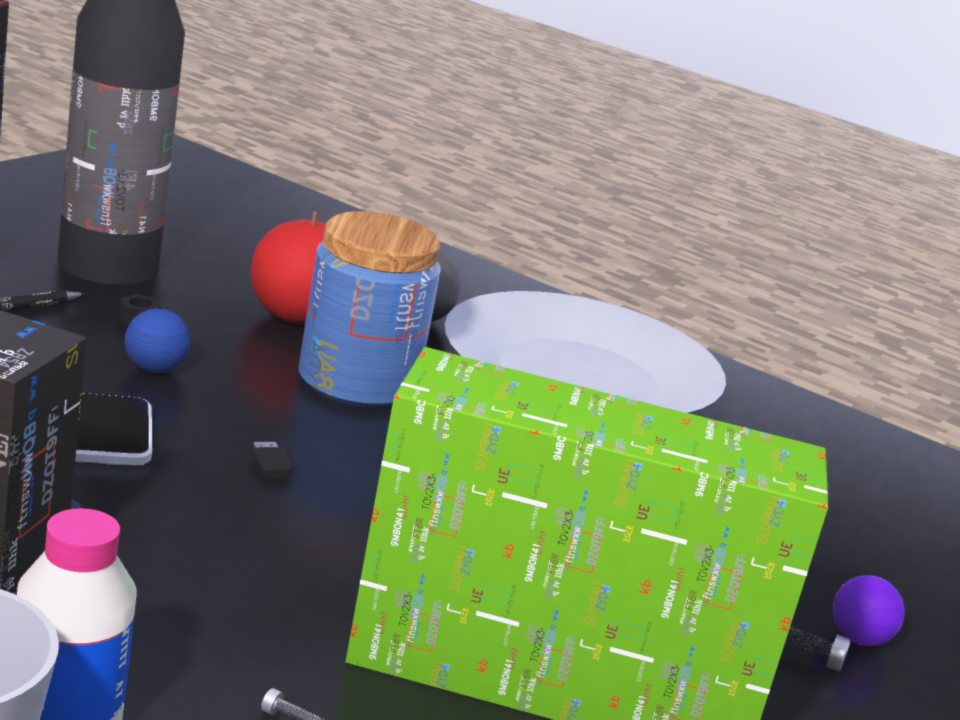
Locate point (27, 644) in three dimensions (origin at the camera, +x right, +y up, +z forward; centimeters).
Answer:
(-18.3, -11.5, 62.3)

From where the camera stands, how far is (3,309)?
1.067m

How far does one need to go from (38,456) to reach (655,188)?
336.1cm

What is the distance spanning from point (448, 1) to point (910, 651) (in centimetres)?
506.1

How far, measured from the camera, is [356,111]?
413.3 cm

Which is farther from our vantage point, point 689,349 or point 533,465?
point 689,349

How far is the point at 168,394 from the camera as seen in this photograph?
100.5 centimetres

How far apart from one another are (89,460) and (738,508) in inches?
15.78

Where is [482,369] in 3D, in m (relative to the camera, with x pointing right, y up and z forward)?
(0.001, -0.005, 0.759)

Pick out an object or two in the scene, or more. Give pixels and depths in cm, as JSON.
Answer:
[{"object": "ball", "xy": [157, 340], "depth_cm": 100.4}, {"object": "plate", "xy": [587, 347], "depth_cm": 119.9}]

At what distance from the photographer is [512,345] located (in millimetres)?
1175

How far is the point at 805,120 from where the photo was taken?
5.033m

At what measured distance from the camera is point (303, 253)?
110.3 centimetres

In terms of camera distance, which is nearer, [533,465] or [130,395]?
[533,465]

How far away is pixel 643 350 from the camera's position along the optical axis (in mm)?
1200

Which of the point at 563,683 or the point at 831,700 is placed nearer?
the point at 563,683

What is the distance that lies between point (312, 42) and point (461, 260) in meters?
3.557

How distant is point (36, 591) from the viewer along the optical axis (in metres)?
0.650
